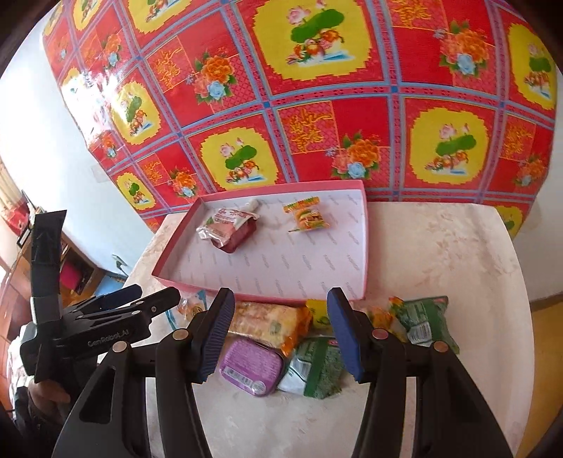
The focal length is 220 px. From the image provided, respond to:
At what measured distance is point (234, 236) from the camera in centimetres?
28.0

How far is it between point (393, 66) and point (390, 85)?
0.074ft

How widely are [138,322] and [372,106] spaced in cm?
29.2

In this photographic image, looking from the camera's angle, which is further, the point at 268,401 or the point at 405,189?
the point at 405,189

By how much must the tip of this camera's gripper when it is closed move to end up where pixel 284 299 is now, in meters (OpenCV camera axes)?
(0.001, 0.021, 0.062)

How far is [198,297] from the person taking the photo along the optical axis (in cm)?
22.5

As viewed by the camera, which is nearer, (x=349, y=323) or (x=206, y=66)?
(x=349, y=323)

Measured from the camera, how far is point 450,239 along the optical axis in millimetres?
201

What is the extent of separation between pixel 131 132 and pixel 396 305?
0.445 metres

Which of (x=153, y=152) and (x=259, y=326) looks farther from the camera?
(x=153, y=152)

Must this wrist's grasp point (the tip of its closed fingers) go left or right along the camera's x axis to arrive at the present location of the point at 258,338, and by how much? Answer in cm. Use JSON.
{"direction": "left", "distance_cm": 2.1}

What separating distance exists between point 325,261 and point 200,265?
178 millimetres

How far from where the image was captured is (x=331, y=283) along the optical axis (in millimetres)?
221

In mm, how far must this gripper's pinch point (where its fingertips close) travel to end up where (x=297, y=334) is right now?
58

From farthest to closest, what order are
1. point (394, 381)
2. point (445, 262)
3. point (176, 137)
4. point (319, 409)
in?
point (176, 137), point (445, 262), point (319, 409), point (394, 381)

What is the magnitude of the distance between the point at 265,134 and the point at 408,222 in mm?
215

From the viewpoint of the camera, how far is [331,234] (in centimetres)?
26.3

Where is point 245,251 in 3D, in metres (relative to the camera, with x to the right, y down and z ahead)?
(-0.049, 0.020, 0.287)

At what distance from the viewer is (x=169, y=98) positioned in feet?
0.746

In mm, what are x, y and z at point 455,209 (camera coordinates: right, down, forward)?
(238, -37, 225)

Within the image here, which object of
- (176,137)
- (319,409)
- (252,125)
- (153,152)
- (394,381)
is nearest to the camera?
(394,381)

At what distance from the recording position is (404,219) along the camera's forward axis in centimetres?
24.6

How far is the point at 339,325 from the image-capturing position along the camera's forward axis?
92mm

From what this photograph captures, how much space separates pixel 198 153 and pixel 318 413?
36.0 centimetres

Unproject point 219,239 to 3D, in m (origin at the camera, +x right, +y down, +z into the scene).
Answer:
(-0.081, 0.004, 0.272)

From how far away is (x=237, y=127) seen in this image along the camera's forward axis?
0.254 meters

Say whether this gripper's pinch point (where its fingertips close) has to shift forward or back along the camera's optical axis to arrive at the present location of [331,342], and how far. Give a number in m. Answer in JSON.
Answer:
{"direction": "forward", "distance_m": 0.030}
